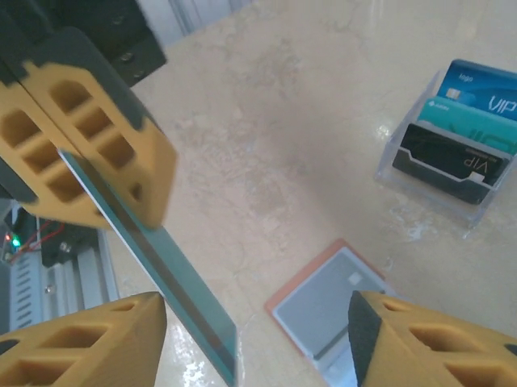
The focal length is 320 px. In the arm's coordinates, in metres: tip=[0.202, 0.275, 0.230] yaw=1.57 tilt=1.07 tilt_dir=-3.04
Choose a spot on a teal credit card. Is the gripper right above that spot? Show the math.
Teal credit card: pixel (494, 131)
Going straight down, the gripper lands at: (309, 370)
Error right in the image ≈ 0.190 m
Error up in the image ≈ 0.185 m
Image right, in the arm's axes = (cos(yaw), sin(yaw)) = (cos(1.57), sin(1.57)) = (0.001, 1.000)
Image up, in the arm's axes = (-sin(yaw), cos(yaw)) = (-1.000, 0.001)
Move = error right · image right + error up · image up = 0.190 · (0.001, 1.000) + 0.185 · (-1.000, 0.001) = (-0.185, 0.190) m
Target = tip + move = (0.202, 0.275) + (-0.185, 0.190) = (0.017, 0.465) m
Length of the move = √((-0.185)² + 0.190²) = 0.265 m
Lined up (within 0.02 m)? 0.265 ≥ 0.02, so no
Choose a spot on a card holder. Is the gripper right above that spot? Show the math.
Card holder: pixel (453, 172)
Going straight down, the gripper lands at: (309, 370)
Error right in the image ≈ 0.155 m
Error up in the image ≈ 0.163 m
Image right, in the arm's axes = (cos(yaw), sin(yaw)) = (cos(1.57), sin(1.57)) = (0.001, 1.000)
Image up, in the arm's axes = (-sin(yaw), cos(yaw)) = (-1.000, 0.001)
Move = error right · image right + error up · image up = 0.155 · (0.001, 1.000) + 0.163 · (-1.000, 0.001) = (-0.163, 0.155) m
Target = tip + move = (0.202, 0.275) + (-0.163, 0.155) = (0.039, 0.430) m
Length of the move = √((-0.163)² + 0.155²) = 0.225 m
Lined up (within 0.02 m)? 0.225 ≥ 0.02, so no
